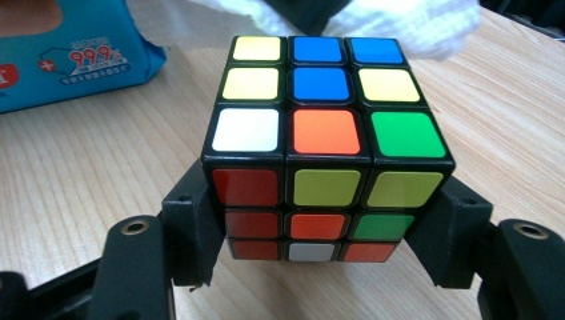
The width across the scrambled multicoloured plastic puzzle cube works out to 4.8 centimetres.
